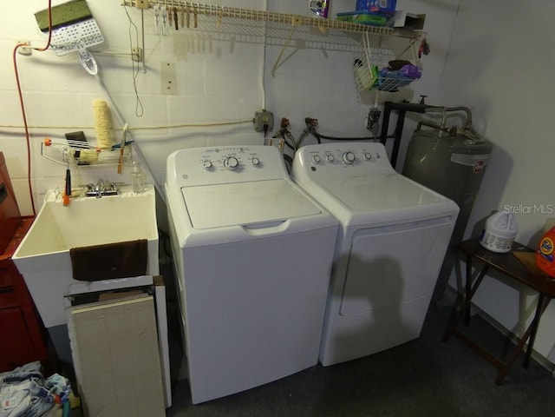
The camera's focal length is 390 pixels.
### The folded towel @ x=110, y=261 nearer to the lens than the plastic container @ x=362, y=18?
Yep

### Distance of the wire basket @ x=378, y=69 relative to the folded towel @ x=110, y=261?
1.59m

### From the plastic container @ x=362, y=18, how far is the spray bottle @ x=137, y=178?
1.36m

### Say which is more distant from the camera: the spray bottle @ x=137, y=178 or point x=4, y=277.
The spray bottle @ x=137, y=178

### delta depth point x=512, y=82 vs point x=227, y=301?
0.52m

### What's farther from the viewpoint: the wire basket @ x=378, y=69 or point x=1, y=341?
The wire basket @ x=378, y=69

